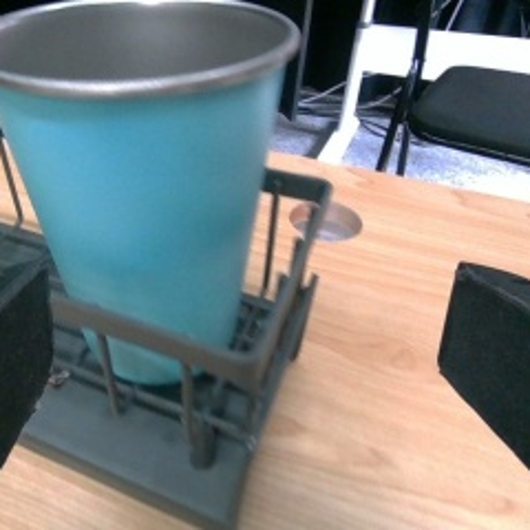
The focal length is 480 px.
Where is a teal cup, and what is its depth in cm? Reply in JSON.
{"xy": [131, 85], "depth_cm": 9.4}
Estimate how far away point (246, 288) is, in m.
0.275
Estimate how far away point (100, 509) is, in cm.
18.5
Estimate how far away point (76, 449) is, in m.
0.190
